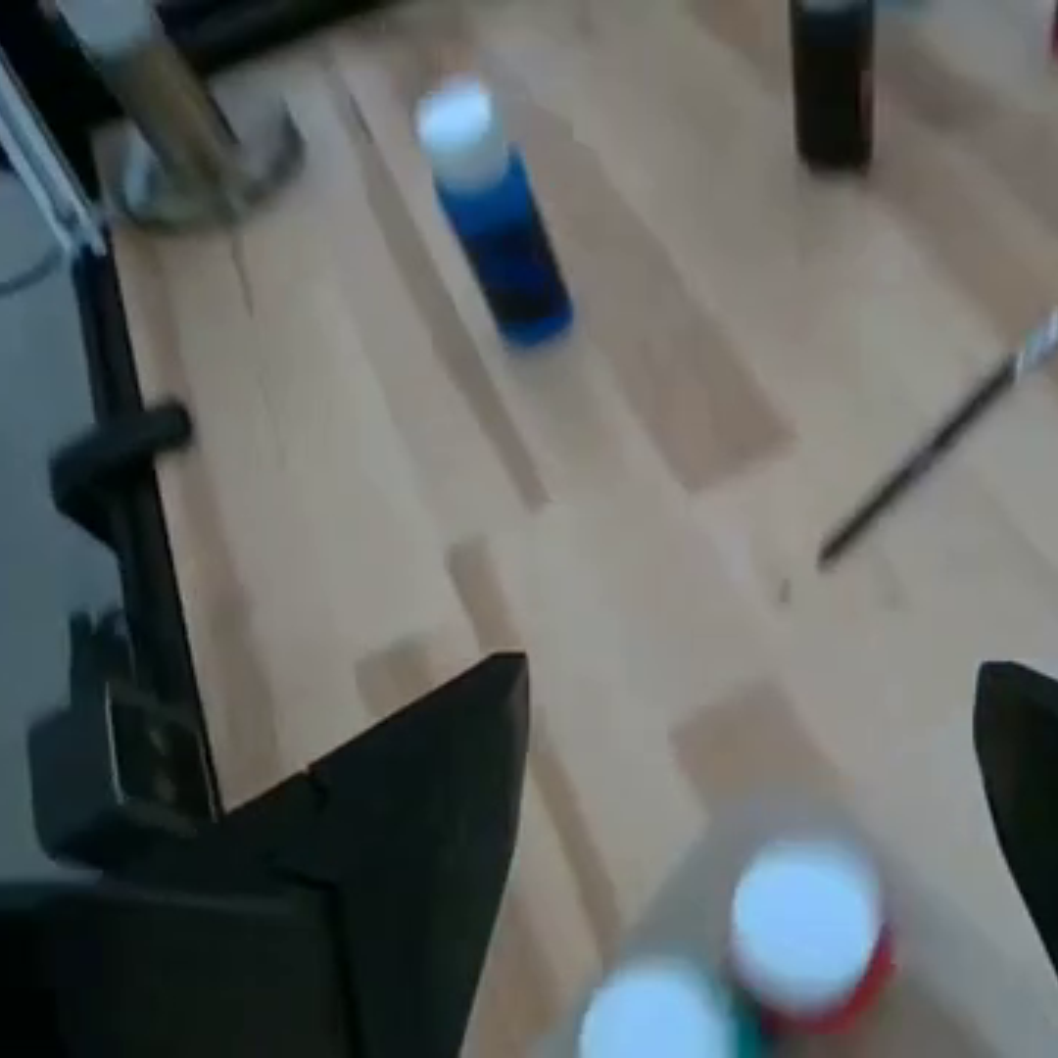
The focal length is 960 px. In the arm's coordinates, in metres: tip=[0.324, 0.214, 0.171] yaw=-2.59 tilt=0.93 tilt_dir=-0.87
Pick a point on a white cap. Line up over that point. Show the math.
White cap: pixel (806, 918)
Spot straight below the gripper: (812, 868)
Offset right in the image ~ -0.001 m
Offset up in the image ~ -0.009 m
Image right, in the arm's axes = (cos(yaw), sin(yaw)) = (cos(-2.59), sin(-2.59)) = (-0.852, -0.524)
Image up, in the arm's axes = (-sin(yaw), cos(yaw)) = (0.524, -0.852)
Move = offset right * image right + offset up * image up = -0.001 * (-0.852, -0.524) + (-0.009) * (0.524, -0.852) = (-0.004, 0.008) m
New position = tip + move = (0.324, 0.214) + (-0.004, 0.008) = (0.320, 0.222) m
Distance to move = sqrt((-0.004)**2 + 0.008**2) = 0.009 m
Lined up to begin with (within 0.02 m)? 0.009 < 0.02, so yes
